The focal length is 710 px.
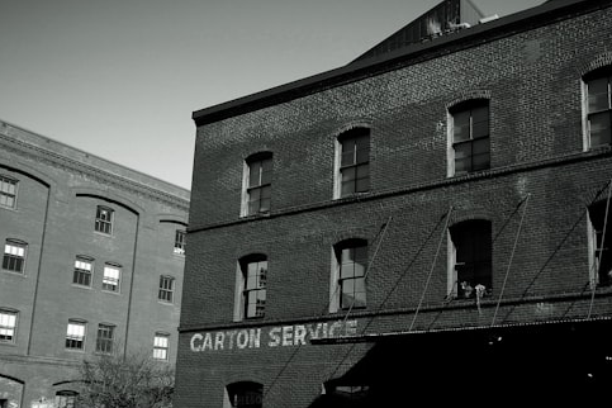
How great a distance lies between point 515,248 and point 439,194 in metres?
3.05

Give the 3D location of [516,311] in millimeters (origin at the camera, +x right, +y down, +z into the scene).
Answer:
(5341, 2704, 17410)

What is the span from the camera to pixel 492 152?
1946cm

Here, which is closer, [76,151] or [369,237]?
[369,237]

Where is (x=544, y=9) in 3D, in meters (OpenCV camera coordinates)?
(6.52, -5.34, 19.31)

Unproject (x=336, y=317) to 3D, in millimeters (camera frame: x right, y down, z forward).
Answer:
(904, 3390, 21148)

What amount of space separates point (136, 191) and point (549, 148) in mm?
33254

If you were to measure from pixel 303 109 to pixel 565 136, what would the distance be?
9.57 m

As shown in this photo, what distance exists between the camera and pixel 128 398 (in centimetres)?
3349

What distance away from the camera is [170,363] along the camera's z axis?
46.2 meters

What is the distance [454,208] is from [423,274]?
6.70 ft

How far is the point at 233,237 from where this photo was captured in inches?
984

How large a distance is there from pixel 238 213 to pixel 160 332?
77.2 feet

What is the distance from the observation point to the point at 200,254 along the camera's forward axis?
84.4ft

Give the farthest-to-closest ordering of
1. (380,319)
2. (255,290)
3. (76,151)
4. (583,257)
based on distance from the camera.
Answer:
(76,151) > (255,290) > (380,319) > (583,257)

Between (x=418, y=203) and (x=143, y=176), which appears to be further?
(x=143, y=176)

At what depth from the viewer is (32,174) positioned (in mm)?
42268

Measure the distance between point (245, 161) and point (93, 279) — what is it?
851 inches

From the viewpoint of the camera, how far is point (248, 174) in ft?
84.7

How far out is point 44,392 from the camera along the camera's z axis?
3965cm

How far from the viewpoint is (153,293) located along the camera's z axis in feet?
153

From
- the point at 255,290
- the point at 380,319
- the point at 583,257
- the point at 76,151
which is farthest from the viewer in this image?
the point at 76,151

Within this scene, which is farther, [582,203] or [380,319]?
[380,319]
